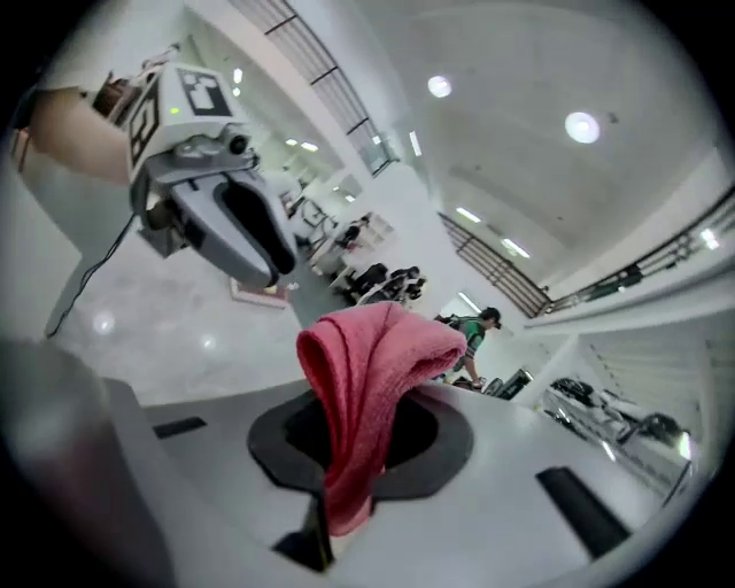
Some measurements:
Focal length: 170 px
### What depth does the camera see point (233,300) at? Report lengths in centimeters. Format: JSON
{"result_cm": 49.1}

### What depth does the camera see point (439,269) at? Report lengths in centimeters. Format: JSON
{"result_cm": 354.5}

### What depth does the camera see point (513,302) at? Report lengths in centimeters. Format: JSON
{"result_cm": 375.4}

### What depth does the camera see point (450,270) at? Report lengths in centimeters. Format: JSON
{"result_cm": 352.6}

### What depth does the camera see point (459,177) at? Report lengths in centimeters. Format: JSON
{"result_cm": 509.2}

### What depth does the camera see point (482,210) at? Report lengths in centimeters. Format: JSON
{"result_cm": 526.9}

